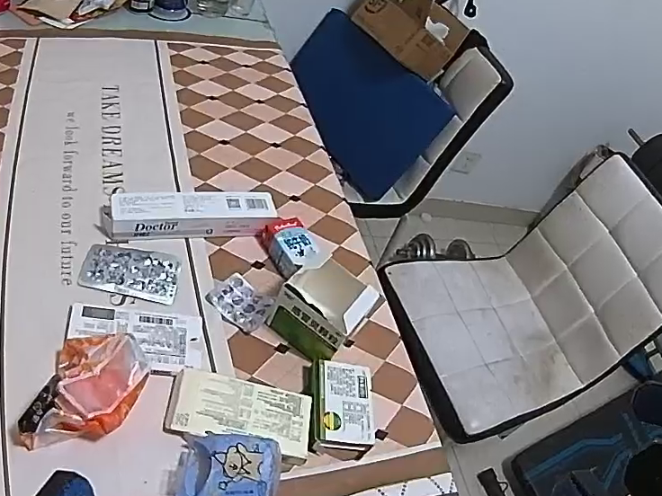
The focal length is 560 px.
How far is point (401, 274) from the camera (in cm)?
128.5
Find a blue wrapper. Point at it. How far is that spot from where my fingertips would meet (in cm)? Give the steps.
Where the fingertips would meet: pixel (318, 459), depth ≈ 13.1 cm
Blue wrapper: pixel (228, 475), depth ≈ 49.4 cm
Forward = object depth - fingertip depth = 49.4 - 13.1 = 36.3 cm
Right of the fingertips ≈ -8.5 cm
Down from the fingertips ≈ 11.4 cm
Total distance = √(forward² + right² + down²) = √(36.3² + (-8.5)² + 11.4²) = 39.0 cm
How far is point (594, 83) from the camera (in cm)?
164.4
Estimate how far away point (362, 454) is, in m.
0.562
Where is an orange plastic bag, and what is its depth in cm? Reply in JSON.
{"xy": [98, 383], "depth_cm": 47.5}
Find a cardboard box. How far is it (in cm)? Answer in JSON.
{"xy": [393, 9], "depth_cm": 113.5}
